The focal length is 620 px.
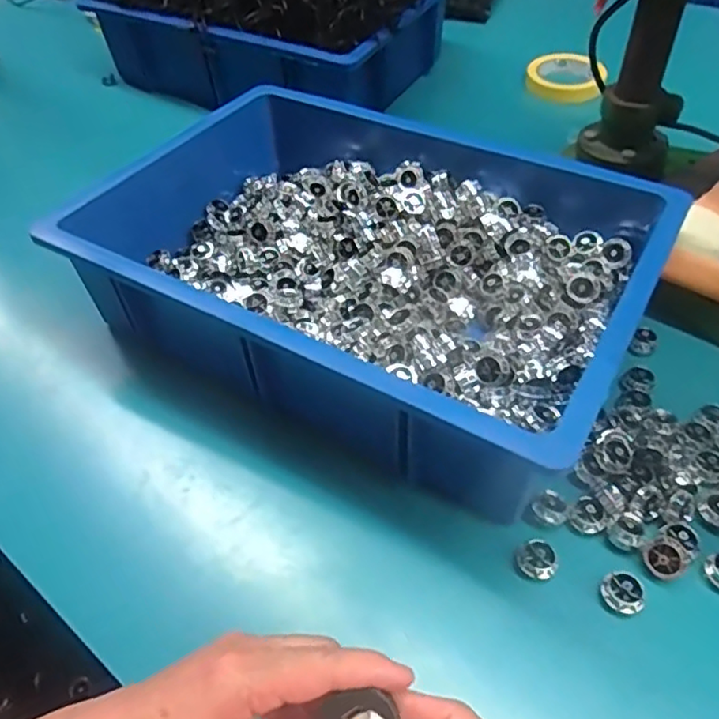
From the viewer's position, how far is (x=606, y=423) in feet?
1.561

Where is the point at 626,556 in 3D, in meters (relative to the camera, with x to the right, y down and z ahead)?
(0.179, 0.132, 0.412)

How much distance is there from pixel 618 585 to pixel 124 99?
3.209ft

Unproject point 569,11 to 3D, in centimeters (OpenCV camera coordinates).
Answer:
(34.6, -57.5, 101.8)

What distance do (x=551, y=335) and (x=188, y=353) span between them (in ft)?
0.976

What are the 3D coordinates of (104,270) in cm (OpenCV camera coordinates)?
(-19.5, -6.8, 47.3)

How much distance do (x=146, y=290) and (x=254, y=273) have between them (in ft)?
0.479

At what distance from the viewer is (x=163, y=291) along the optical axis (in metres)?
0.450

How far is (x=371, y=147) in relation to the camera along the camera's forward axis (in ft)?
2.200

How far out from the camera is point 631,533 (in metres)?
0.407

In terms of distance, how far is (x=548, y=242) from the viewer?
558mm

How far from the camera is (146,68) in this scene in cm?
92.6

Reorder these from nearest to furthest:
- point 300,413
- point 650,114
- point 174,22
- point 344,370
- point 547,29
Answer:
point 344,370
point 300,413
point 650,114
point 174,22
point 547,29

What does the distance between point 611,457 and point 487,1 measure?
42.01 inches

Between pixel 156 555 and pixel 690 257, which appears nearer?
pixel 156 555

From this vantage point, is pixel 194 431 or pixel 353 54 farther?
pixel 353 54

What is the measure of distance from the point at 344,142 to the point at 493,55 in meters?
0.485

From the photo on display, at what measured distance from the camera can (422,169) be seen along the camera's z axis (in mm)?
602

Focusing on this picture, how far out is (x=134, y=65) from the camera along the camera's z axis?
3.030 feet

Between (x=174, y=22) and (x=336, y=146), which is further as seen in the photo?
(x=174, y=22)

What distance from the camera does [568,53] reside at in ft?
3.146

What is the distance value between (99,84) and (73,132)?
87 millimetres

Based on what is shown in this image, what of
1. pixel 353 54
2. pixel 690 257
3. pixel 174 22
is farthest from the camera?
pixel 174 22
